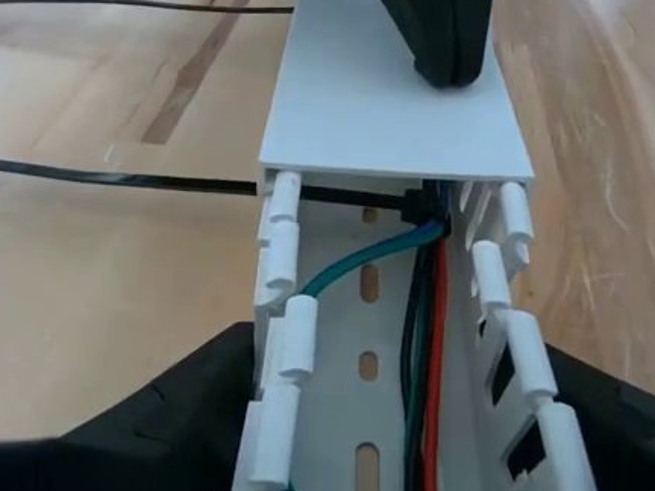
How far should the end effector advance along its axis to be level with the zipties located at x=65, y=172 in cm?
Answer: 6.1
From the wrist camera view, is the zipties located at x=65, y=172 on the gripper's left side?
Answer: yes
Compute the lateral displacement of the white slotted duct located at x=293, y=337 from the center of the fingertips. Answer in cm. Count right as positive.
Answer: -1.5
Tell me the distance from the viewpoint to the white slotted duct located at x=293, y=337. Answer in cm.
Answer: 7.5
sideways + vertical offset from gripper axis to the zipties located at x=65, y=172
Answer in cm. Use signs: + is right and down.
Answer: -9.5, -2.7
